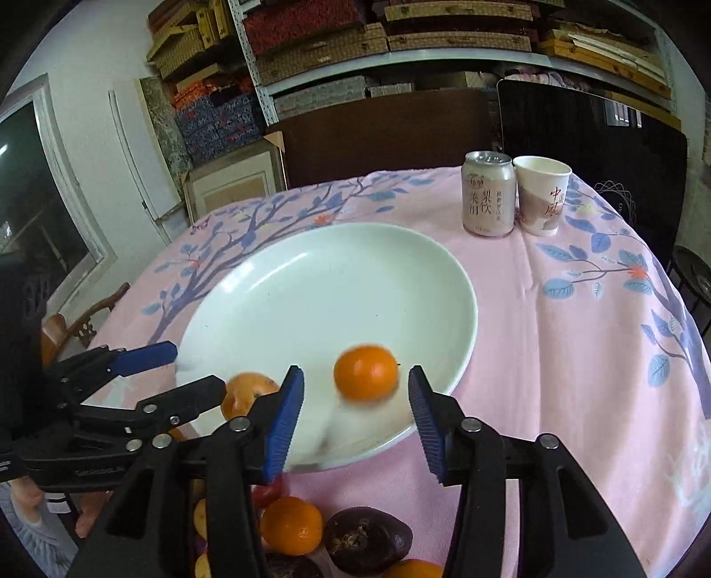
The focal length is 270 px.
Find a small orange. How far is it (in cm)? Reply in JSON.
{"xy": [366, 372], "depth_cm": 16.1}
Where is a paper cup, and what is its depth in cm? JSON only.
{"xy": [541, 177], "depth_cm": 21.7}
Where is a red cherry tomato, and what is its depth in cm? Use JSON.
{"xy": [262, 494], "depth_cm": 12.5}
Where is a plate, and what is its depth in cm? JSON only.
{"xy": [319, 294], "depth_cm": 27.0}
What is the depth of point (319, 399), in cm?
18.6
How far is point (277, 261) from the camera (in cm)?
30.1
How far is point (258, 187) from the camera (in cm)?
107.8
